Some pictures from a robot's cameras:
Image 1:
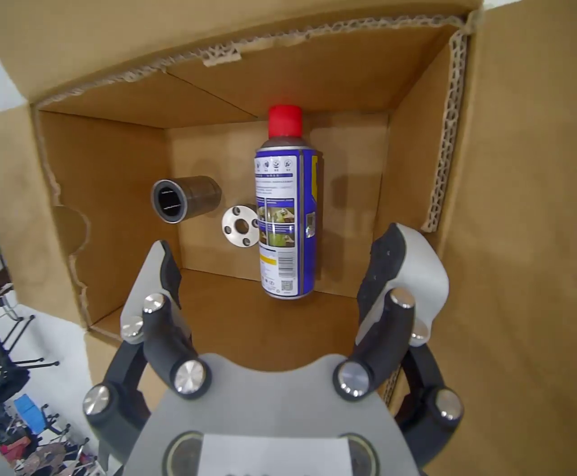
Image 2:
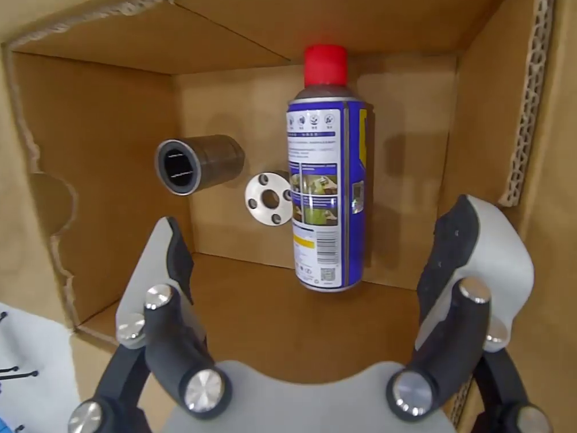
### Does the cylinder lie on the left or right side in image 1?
left

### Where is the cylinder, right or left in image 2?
left

